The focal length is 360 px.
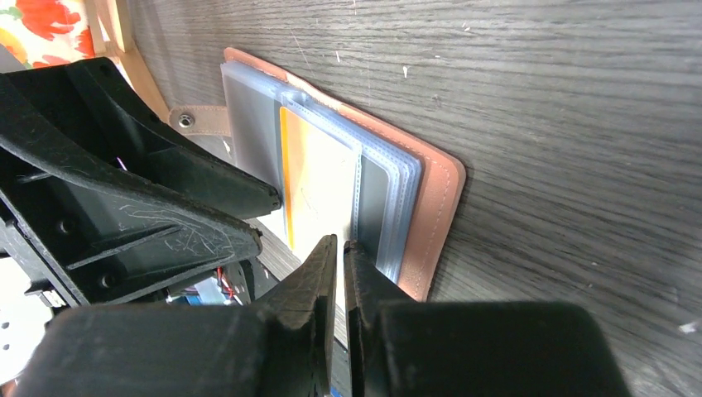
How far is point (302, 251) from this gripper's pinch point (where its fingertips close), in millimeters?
54

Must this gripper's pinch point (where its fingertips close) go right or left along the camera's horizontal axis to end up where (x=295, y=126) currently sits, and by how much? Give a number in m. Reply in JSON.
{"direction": "left", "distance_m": 0.020}

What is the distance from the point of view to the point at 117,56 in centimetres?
38.6

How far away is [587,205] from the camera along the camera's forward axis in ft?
0.273

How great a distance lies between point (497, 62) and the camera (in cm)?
8.9

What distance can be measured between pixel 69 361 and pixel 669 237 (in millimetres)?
100

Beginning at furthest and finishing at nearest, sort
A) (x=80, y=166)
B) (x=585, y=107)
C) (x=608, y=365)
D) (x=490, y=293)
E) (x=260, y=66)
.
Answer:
(x=260, y=66), (x=80, y=166), (x=490, y=293), (x=585, y=107), (x=608, y=365)

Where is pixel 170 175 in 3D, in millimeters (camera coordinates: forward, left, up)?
(190, 94, 14)

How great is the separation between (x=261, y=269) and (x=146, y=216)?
164 millimetres

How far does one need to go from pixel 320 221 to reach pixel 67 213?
0.109 m

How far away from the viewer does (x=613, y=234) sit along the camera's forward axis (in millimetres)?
81

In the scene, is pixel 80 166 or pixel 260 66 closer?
pixel 80 166

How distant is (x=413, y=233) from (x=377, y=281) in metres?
0.038

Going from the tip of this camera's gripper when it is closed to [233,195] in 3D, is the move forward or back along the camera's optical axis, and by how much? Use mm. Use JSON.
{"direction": "forward", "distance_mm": 43}

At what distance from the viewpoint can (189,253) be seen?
6.40 inches

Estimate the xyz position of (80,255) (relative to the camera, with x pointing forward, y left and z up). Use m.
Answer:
(0.152, 0.114, -0.023)

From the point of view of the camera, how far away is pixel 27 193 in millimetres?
138

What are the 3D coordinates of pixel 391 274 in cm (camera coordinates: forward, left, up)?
(14.1, -1.8, -2.8)

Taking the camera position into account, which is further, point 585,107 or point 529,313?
point 585,107

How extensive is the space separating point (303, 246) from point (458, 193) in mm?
106

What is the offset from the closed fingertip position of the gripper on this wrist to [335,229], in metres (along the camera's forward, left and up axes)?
(0.011, 0.002, 0.006)

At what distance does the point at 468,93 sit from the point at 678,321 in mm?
71

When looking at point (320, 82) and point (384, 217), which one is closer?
point (384, 217)

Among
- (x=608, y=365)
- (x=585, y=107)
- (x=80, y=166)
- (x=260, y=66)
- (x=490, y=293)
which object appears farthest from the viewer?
(x=260, y=66)

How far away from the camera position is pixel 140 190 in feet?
0.481

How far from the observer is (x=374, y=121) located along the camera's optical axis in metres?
0.129

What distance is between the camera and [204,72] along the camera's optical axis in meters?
0.258
